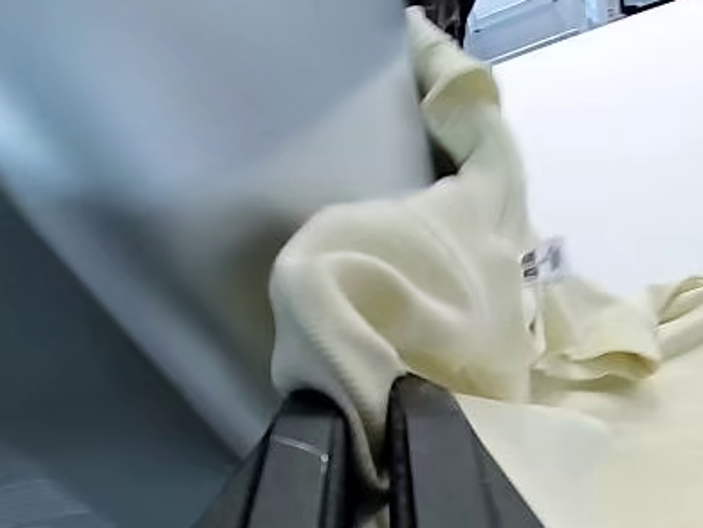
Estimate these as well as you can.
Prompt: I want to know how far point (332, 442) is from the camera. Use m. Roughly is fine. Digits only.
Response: 0.07

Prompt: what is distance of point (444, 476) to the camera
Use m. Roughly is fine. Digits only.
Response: 0.06

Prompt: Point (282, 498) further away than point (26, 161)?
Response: No

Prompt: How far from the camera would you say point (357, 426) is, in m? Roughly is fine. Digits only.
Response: 0.08

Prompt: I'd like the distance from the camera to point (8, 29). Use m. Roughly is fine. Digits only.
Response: 0.10

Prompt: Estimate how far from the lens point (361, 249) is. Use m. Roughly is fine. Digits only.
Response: 0.10

